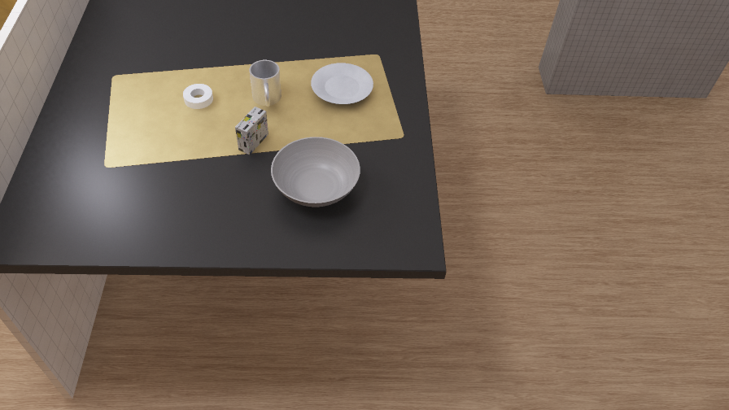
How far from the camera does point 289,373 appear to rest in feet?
5.741

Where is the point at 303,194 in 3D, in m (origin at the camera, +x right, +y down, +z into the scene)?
(-0.128, -0.023, 1.348)

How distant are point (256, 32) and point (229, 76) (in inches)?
7.28

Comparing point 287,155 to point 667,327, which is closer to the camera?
point 287,155

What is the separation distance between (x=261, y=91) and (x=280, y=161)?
22.1cm

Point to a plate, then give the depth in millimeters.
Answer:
[342,83], 1571 millimeters

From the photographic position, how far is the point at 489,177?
87.80 inches

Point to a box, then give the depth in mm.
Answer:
(251, 130), 1376 mm

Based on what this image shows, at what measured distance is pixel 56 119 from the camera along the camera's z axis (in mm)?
1458

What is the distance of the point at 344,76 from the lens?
1.588 m

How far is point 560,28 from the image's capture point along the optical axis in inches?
93.02

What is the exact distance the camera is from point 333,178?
1.377 m

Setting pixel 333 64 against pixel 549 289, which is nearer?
pixel 333 64

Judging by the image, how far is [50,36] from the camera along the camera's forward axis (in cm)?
151.6

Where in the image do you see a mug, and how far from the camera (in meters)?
[265, 87], 1.450 meters

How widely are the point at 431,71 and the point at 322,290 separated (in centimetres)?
109.9

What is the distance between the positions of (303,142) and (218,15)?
1.882 feet

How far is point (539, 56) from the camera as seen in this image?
2.664 meters

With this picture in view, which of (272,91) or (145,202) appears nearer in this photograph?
(145,202)

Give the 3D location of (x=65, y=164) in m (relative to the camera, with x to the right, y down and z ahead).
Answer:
(-0.637, -0.086, 1.374)
